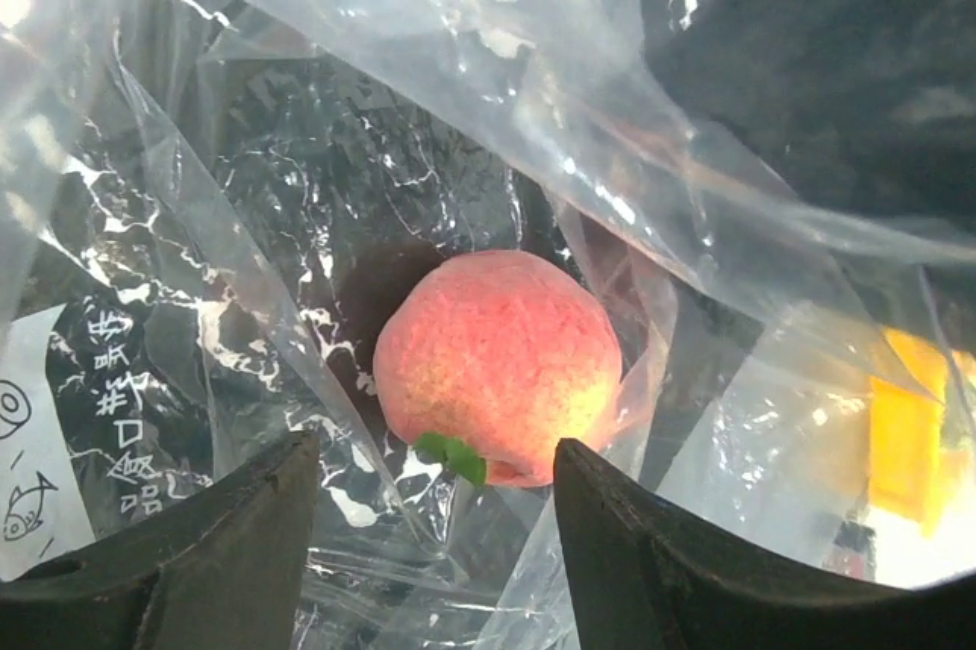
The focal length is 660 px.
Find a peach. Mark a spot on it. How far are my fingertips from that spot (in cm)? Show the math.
Where the fingertips would meet: at (432, 448), depth ≈ 14.9 cm
Peach: at (496, 355), depth ≈ 18.1 cm
Ahead = object depth - fingertip depth = 18.1 - 14.9 = 3.2 cm
Right of the fingertips ≈ 1.7 cm
Down from the fingertips ≈ -2.2 cm
Distance = √(ahead² + right² + down²) = √(3.2² + 1.7² + (-2.2)²) = 4.2 cm
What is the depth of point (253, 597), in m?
0.099
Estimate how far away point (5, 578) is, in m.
0.156
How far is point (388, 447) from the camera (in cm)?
23.1
